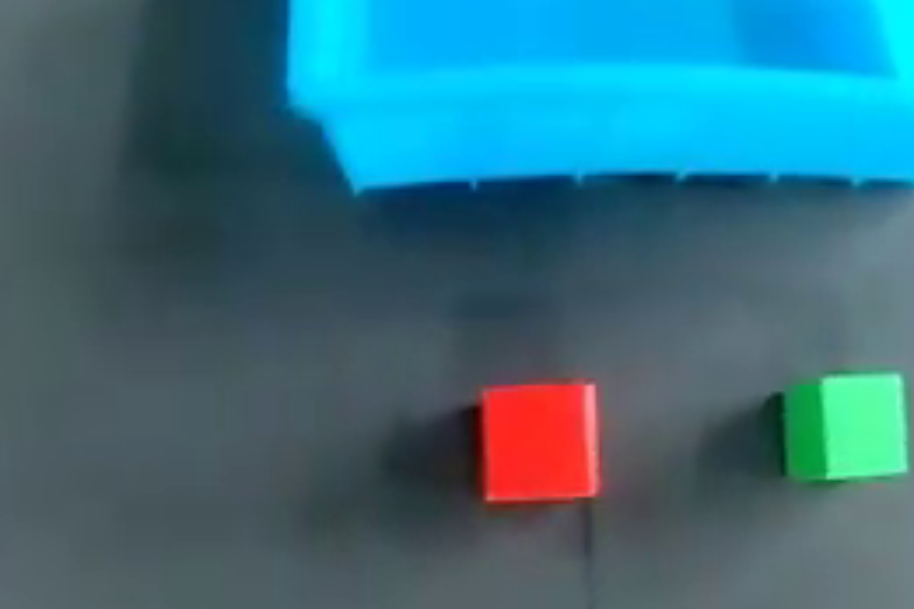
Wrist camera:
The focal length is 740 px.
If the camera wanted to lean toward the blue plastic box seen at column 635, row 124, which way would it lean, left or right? right
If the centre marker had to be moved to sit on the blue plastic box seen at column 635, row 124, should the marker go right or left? right
